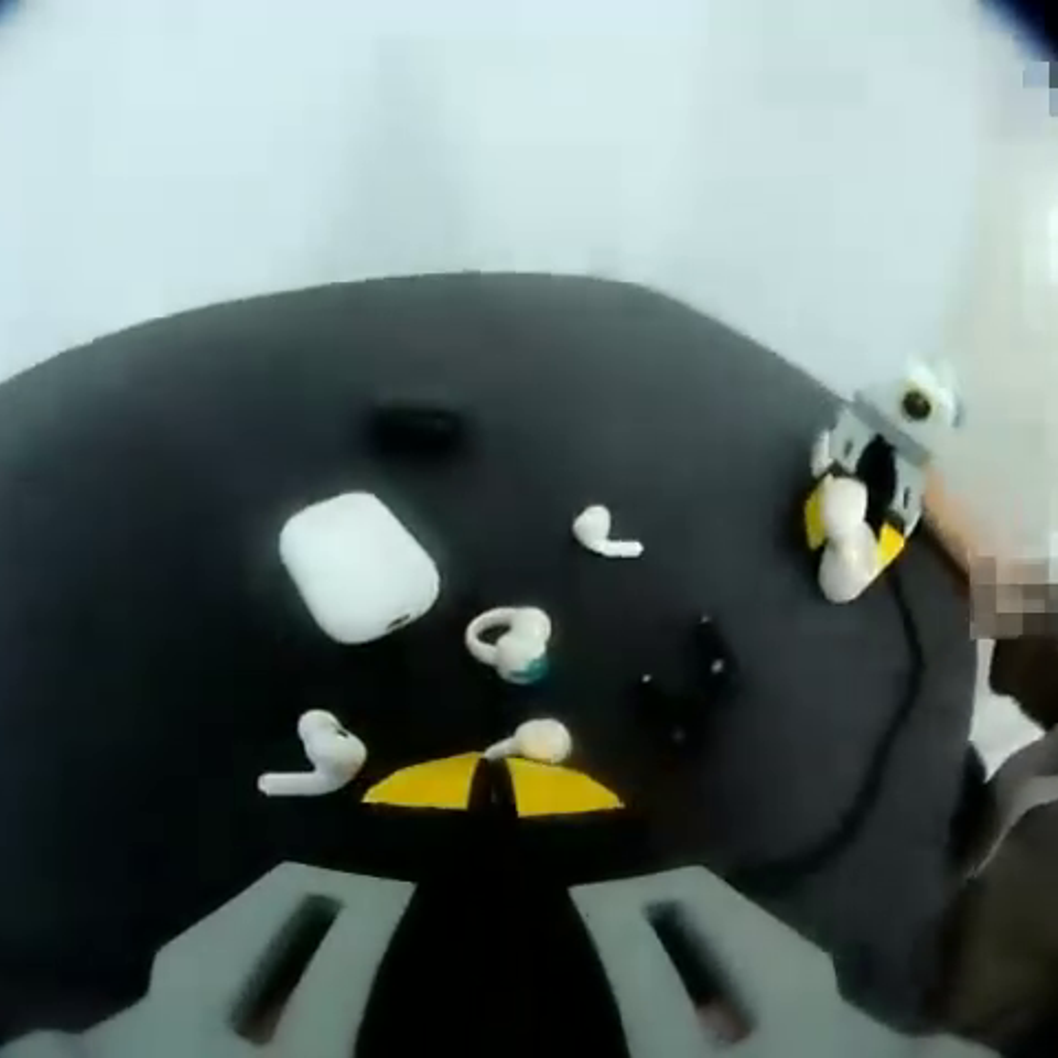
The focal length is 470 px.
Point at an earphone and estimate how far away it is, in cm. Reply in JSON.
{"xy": [516, 655], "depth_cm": 14.3}
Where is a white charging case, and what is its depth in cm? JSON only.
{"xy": [364, 578], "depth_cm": 14.9}
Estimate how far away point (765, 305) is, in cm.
61.2
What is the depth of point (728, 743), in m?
0.141
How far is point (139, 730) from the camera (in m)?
0.107
